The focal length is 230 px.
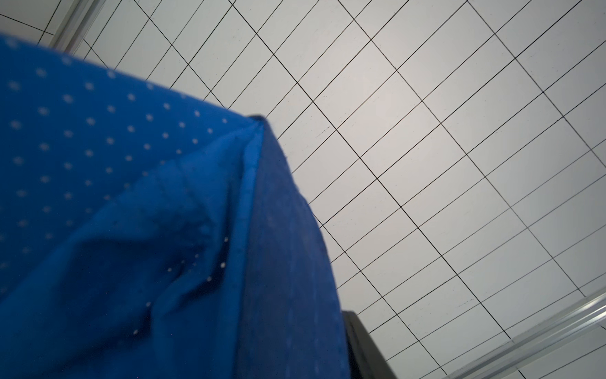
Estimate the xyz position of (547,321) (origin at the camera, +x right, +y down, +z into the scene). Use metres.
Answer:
(0.499, 0.252, 0.480)

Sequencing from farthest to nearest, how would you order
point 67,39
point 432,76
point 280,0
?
point 67,39 → point 280,0 → point 432,76

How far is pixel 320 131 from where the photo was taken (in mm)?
517

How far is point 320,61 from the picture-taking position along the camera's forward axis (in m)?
0.493

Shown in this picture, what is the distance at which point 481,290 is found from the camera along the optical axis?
50.2 centimetres

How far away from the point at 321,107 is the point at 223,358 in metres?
0.510

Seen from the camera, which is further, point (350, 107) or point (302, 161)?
point (302, 161)

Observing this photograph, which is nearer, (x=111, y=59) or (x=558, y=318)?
(x=558, y=318)

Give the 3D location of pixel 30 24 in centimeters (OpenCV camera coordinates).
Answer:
(-60.2, -34.0, 50.2)

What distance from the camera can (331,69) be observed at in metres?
0.491

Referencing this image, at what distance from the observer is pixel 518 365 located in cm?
49.4

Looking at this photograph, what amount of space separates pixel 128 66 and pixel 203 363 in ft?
2.336

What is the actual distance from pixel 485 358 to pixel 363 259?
0.321m

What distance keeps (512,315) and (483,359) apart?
110 millimetres

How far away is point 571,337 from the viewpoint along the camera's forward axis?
46.6 centimetres

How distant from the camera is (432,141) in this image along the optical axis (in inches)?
18.84

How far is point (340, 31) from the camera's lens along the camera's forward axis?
477 millimetres

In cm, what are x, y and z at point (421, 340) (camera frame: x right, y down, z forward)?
(27.4, 32.7, 53.9)

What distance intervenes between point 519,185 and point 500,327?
0.928 feet

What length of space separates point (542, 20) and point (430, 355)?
2.152 feet

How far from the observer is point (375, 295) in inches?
21.89

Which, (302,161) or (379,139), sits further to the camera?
(302,161)

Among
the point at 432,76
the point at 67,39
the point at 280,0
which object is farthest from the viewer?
the point at 67,39
